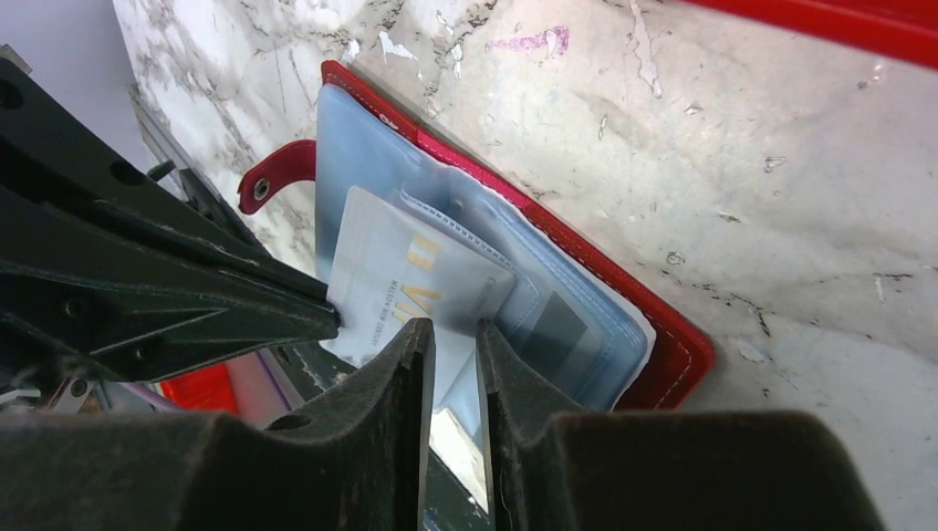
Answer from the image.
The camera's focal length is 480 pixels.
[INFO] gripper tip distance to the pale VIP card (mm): 23
